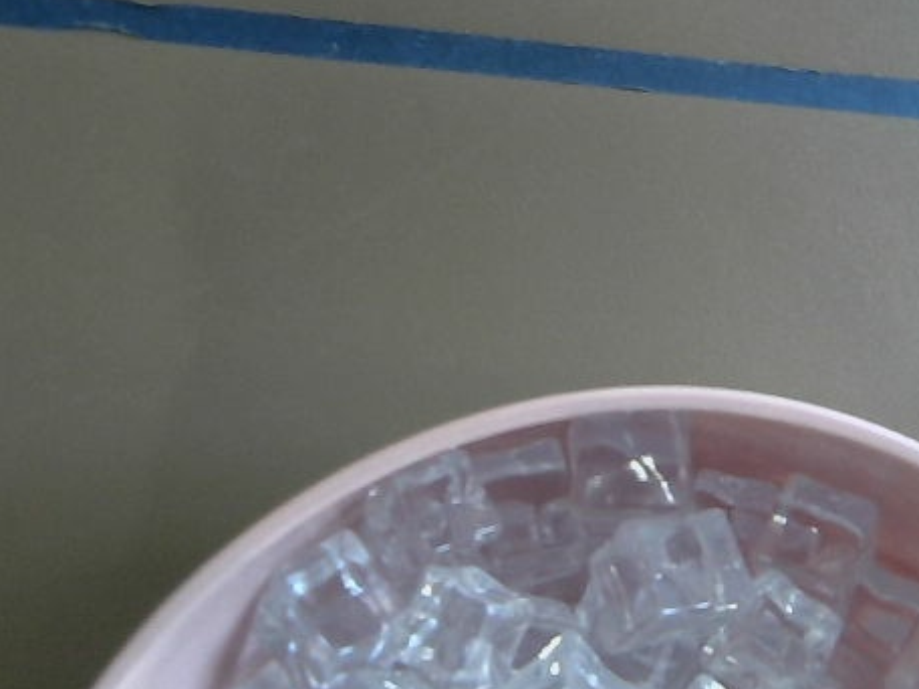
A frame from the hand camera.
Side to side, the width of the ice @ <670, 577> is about 3.3 cm.
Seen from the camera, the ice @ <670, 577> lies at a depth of 18.5 cm.
